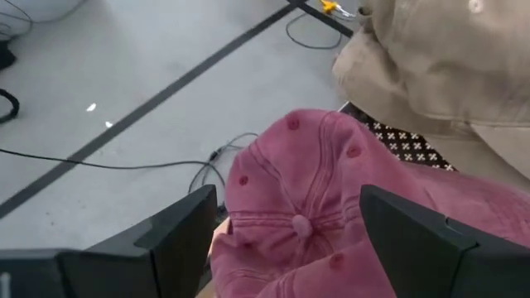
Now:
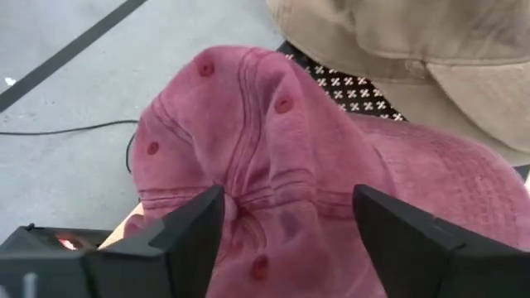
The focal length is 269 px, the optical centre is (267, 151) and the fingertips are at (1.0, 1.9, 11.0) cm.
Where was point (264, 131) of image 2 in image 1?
[336, 170]
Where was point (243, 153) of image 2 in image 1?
[319, 186]
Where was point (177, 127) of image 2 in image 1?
[268, 165]
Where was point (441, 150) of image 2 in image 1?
[488, 196]
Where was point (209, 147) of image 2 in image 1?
[292, 181]
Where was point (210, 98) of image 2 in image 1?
[296, 145]
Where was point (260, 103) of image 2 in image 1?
[334, 151]
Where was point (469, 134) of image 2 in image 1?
[518, 185]
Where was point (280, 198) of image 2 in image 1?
[350, 215]
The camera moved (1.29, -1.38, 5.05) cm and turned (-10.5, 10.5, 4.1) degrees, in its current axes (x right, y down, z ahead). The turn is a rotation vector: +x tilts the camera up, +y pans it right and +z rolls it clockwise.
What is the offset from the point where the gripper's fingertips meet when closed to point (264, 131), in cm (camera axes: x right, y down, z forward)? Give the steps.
Same point in image 1: (336, 170)
Lens distortion: small
Without the rotation = (336, 170) rotated by (10.5, -10.5, -4.1) degrees = (285, 117)
Parallax in x = 285 - 264 = 21 px
Pixels from centre = 285 - 267 = 18 px
Depth = (focal length · move right - pixels from centre · move ahead) / parallax = (269 · 1.29 - 18 · 5.05) / 21 = (347.01 - 90.9) / 21 = 256.11 / 21 = 12.2 cm
Right of the camera = (x - centre x) · depth / focal length = (264 - 267) · 12.2 / 269 = -0.1 cm
Down from the camera = (y - centre y) · depth / focal length = (131 - 151) · 12.2 / 269 = -0.9 cm
From the fingertips = (right, down, depth) - fingertips = (-0.1, -0.9, 12.2) - (1.0, 1.9, 11.0) = (-1.1, -2.8, 1.2) cm
Would the fingertips close on that exact spot? no
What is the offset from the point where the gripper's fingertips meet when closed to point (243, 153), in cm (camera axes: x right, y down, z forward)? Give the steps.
Same point in image 1: (319, 186)
Lens distortion: small
Without the rotation = (319, 186) rotated by (10.5, -10.5, -4.1) degrees = (269, 134)
Parallax in x = 269 - 243 = 26 px
Pixels from centre = 269 - 267 = 2 px
Depth = (focal length · move right - pixels from centre · move ahead) / parallax = (269 · 1.29 - 2 · 5.05) / 26 = (347.01 - 10.1) / 26 = 336.91 / 26 = 13.0 cm
Right of the camera = (x - centre x) · depth / focal length = (243 - 267) · 13.0 / 269 = -1.2 cm
Down from the camera = (y - centre y) · depth / focal length = (153 - 151) · 13.0 / 269 = 0.1 cm
From the fingertips = (right, down, depth) - fingertips = (-1.2, 0.1, 13.0) - (1.0, 1.9, 11.0) = (-2.2, -1.8, 2.0) cm
Would the fingertips close on that exact spot? no
